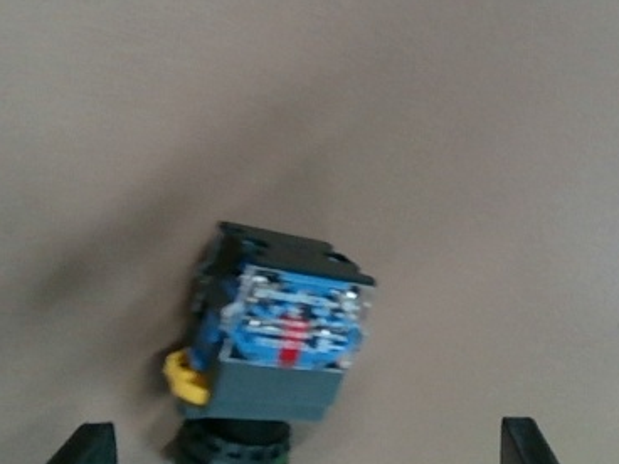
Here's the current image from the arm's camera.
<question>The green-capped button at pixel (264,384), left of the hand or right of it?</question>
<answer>left</answer>
